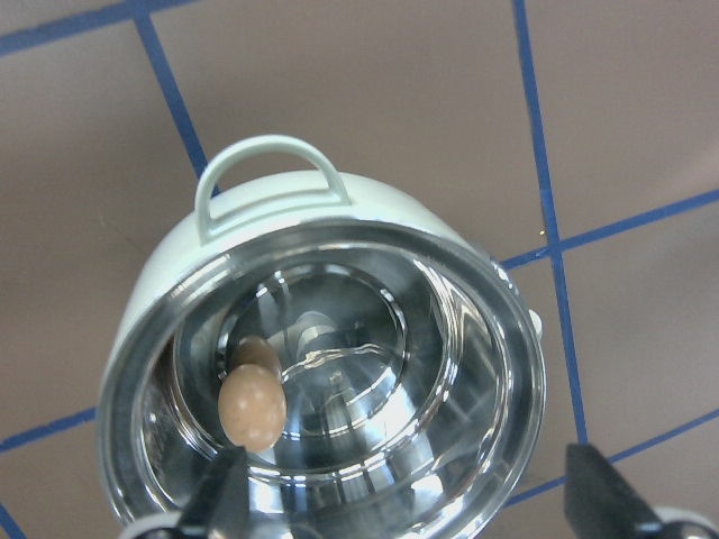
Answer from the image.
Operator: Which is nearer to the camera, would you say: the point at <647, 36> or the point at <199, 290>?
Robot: The point at <199, 290>
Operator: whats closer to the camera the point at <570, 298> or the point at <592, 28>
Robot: The point at <592, 28>
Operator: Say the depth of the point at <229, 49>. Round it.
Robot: Approx. 32 cm
